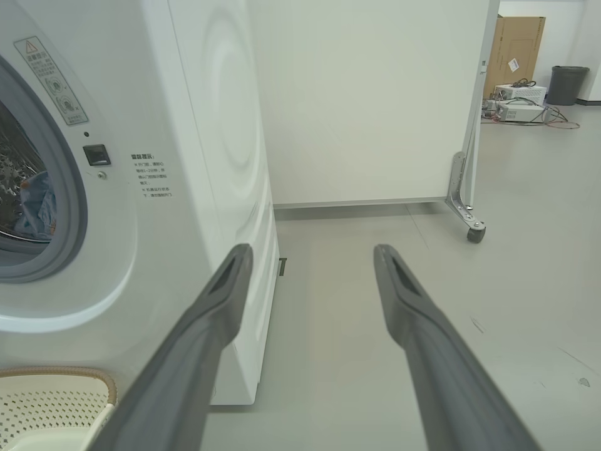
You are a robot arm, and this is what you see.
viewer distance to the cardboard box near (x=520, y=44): 269.2 centimeters
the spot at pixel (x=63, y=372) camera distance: 46.8 centimeters
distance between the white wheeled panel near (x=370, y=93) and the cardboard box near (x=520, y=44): 277.4 centimeters
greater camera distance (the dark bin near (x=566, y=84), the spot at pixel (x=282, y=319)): The dark bin near (x=566, y=84)
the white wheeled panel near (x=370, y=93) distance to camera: 89.8 centimeters
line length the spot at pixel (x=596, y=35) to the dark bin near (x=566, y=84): 42.5 centimeters
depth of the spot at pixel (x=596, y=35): 251.2 centimeters
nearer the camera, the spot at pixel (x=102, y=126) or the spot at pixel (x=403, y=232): The spot at pixel (x=102, y=126)
